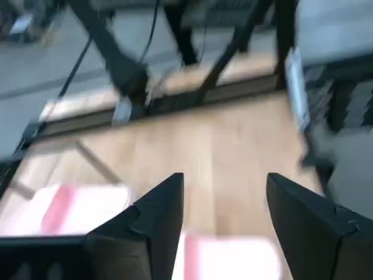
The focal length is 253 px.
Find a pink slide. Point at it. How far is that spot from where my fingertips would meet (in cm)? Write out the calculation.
Where the fingertips would meet: at (227, 186), depth ≈ 11.0 cm
Pink slide: at (230, 257), depth ≈ 37.4 cm
Ahead = object depth - fingertip depth = 37.4 - 11.0 = 26.4 cm
Right of the fingertips ≈ 2.8 cm
Down from the fingertips ≈ 15.2 cm
Straight-line distance = sqrt(ahead^2 + right^2 + down^2) = sqrt(26.4^2 + 2.8^2 + 15.2^2) = 30.6 cm
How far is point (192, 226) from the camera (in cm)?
45.2
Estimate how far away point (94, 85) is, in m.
2.499
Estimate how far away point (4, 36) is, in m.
3.602
